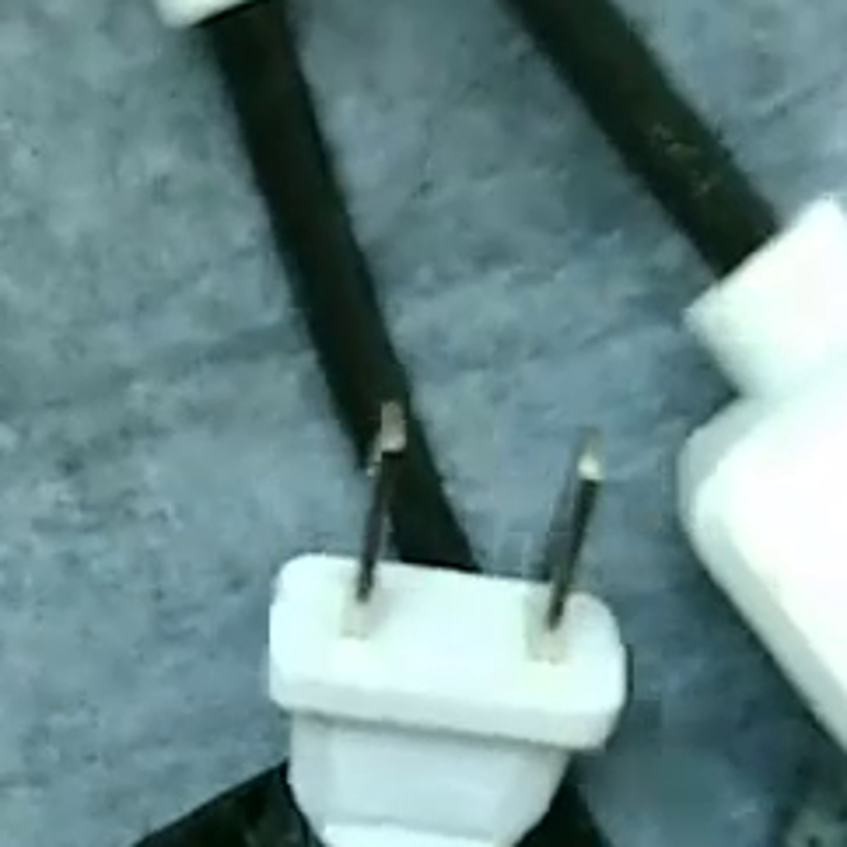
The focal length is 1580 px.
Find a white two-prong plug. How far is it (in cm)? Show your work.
Position in the image: (439, 694)
Edges: (291, 740), (624, 698)
Span in pixels = √((624 − 291)² + (740 − 698)²) = 336 px
Physical span ≈ 2.4 cm
Depth = focal length × physical span ÷ span in pixels = 1580 × 2.4 ÷ 336 = 11.3 cm
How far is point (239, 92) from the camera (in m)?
0.109
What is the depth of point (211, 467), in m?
0.119
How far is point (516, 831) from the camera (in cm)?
11.4
